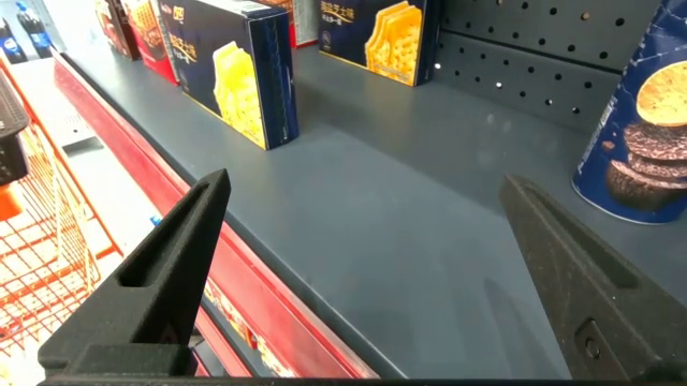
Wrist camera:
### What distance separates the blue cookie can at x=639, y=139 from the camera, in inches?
Approximately 8.4 inches.

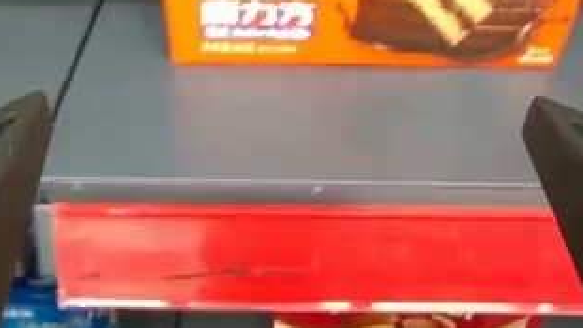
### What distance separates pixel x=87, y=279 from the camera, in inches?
Approximately 9.0 inches.

